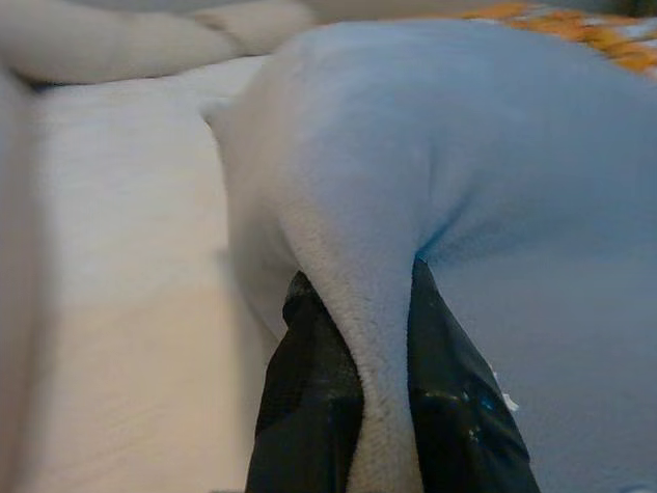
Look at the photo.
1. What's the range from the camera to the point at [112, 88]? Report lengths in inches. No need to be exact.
roughly 34 inches
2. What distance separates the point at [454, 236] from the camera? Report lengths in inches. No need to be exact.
roughly 4 inches
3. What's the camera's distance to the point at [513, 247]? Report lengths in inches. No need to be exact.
roughly 5 inches
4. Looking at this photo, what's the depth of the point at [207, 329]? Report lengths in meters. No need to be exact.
roughly 0.37 meters
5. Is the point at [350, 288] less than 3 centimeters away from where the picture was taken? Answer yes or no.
no
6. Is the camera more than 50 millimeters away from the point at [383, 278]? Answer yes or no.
yes
